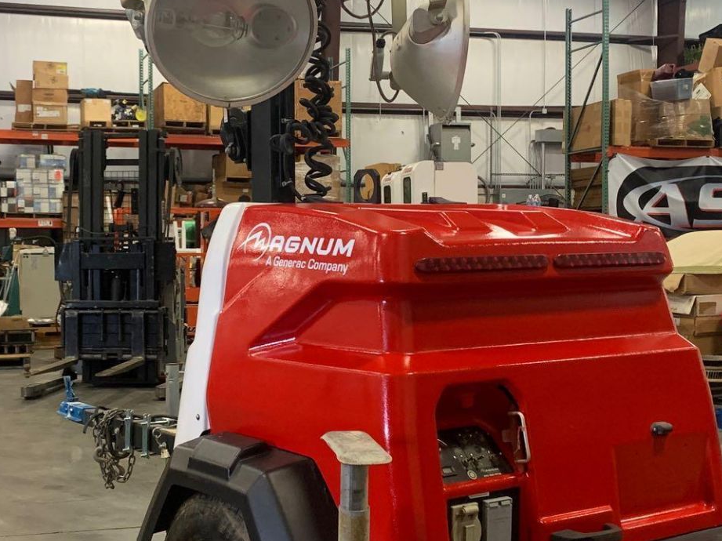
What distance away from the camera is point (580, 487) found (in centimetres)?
226

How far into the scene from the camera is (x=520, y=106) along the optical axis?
17.5m

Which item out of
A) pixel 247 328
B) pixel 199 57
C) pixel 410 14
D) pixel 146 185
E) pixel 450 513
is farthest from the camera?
pixel 146 185

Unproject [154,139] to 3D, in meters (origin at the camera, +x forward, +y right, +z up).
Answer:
(8.11, -1.78, 1.12)

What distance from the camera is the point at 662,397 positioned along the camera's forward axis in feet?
8.07

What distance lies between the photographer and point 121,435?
3614 millimetres

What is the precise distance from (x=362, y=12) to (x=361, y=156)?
2.37 meters

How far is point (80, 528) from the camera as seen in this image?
4.02 meters

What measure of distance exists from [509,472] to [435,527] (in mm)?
280

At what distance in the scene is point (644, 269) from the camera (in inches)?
101

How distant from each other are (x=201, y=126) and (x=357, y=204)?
1111cm

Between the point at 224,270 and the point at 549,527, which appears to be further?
the point at 224,270

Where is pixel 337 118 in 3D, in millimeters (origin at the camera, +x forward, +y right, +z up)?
(3823, -99, 599)

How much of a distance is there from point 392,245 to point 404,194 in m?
3.02

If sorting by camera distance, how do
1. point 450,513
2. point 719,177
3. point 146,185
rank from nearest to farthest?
point 450,513 < point 146,185 < point 719,177

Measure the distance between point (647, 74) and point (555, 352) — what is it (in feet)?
41.2

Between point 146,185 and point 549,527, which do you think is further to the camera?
point 146,185

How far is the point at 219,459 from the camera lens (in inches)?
87.8

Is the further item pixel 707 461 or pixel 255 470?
pixel 707 461

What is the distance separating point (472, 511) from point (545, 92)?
16349 millimetres

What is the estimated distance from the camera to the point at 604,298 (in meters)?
2.51

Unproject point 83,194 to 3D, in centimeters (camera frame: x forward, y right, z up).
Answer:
(808, -239, 66)

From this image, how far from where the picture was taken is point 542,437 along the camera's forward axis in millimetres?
2209
